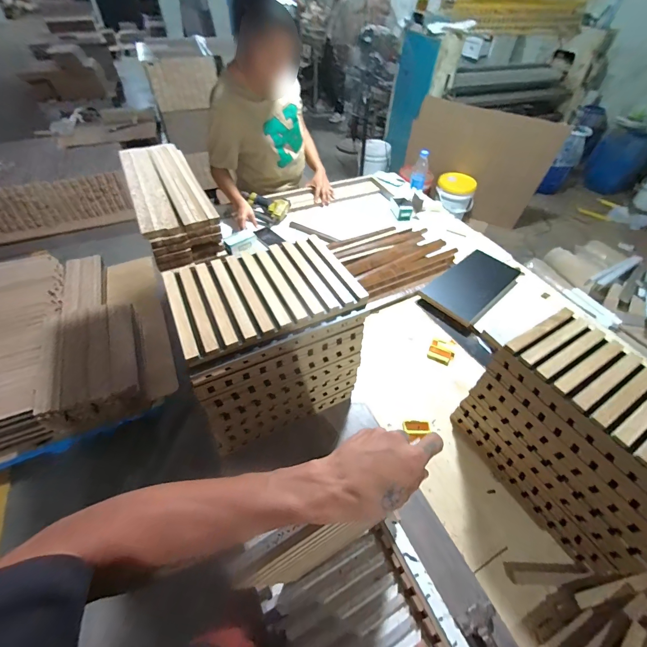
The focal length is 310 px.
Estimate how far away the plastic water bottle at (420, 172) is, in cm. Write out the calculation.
Endpoints: (424, 149), (416, 189)
Physical span ≈ 18.6 cm
Span in pixels = √((424 - 416)² + (189 - 149)²) = 41 px
Depth = focal length × physical span / span in pixels = 310 × 18.6 / 41 = 140.6 cm
